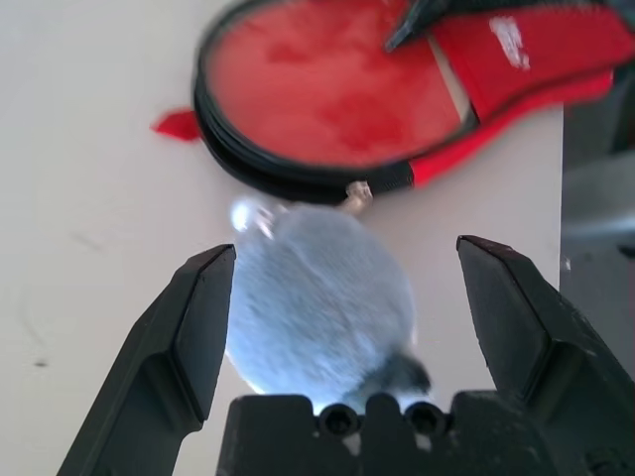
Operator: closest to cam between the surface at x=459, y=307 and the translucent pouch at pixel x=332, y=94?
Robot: the surface at x=459, y=307
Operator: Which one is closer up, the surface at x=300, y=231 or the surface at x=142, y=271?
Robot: the surface at x=300, y=231
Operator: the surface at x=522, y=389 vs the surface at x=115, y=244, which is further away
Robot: the surface at x=115, y=244
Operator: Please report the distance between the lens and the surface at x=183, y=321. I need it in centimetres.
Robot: 8.7 cm
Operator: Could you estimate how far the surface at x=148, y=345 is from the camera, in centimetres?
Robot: 7.9 cm
